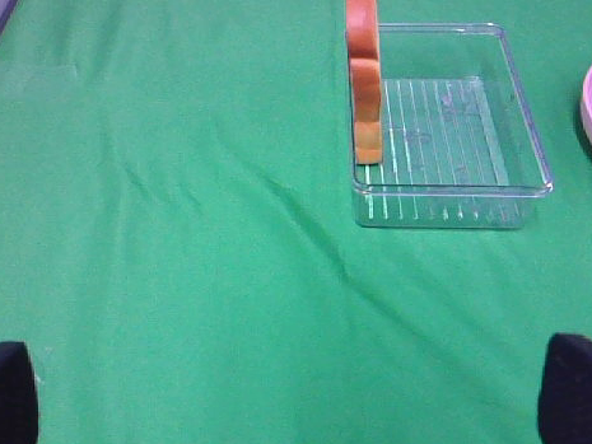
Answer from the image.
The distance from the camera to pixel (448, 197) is 441 millimetres.
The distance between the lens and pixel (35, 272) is 429 millimetres.
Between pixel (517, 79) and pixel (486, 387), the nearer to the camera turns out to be pixel (486, 387).
